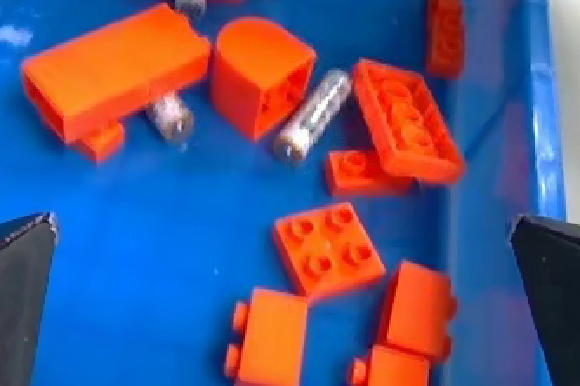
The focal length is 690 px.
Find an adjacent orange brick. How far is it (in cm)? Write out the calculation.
Pixel: (266, 362)
Endpoints: (243, 340), (302, 352)
Span in the image = √((302 − 243)² + (352 − 340)²) = 60 px
Actual span ≈ 1.8 cm
Distance = focal length × actual span / span in the image = 690 × 1.8 / 60 = 20.7 cm
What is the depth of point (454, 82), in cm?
29.1
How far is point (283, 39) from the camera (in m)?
0.257
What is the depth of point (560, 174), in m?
0.203
